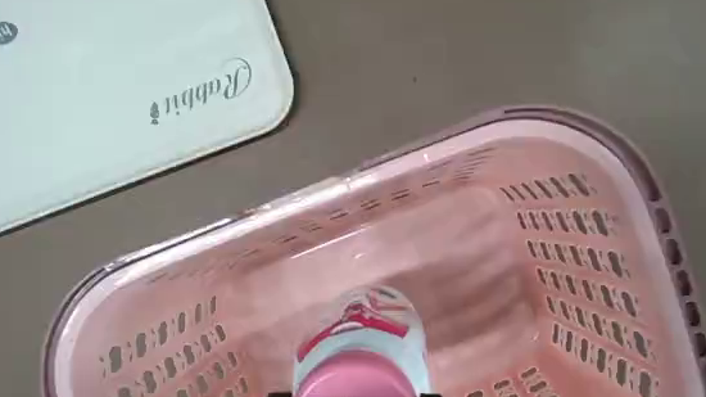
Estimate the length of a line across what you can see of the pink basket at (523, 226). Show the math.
True span: about 27.9 cm
Edges: (86, 279), (698, 315)
Apparent span = sqrt((698 - 86)^2 + (315 - 279)^2) = 613 px
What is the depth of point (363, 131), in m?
0.383
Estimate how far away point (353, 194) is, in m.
0.229
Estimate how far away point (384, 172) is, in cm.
22.3
